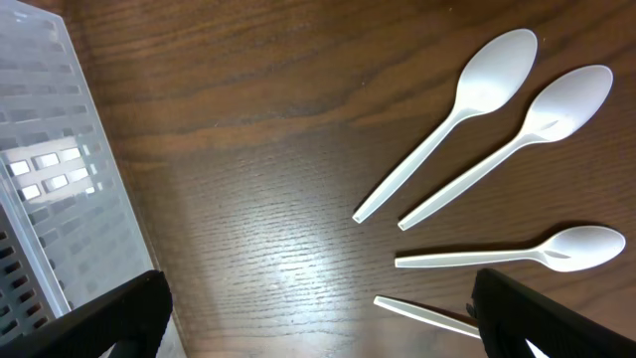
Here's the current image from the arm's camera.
1. If a plan requires the pale utensil at pixel [583, 247] to be left of the gripper in the camera view, is that requirement met?
no
2. If the photo is cropped starting at the lower edge, would the pale utensil at pixel [583, 247] be removed before the white spoon at pixel [495, 71]?
yes
